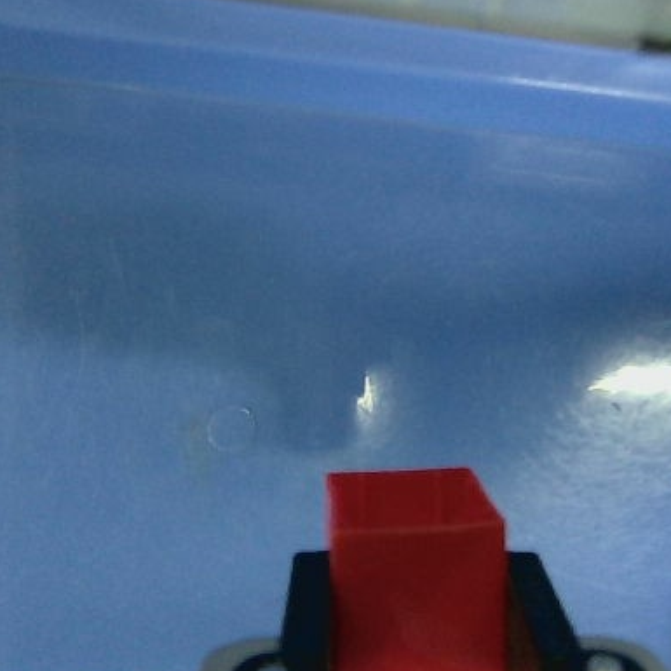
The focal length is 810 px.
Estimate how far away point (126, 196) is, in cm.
23.4
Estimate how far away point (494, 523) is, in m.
0.147
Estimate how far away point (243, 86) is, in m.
0.230
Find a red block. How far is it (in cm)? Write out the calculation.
Location: (417, 535)
Endpoints: (333, 595), (506, 592)
Apparent span = √((506 - 333)² + (595 - 592)²) = 173 px
Actual span ≈ 3.1 cm
Distance from the camera = focal length × actual span / apparent span = 810 × 3.1 / 173 = 14.5 cm
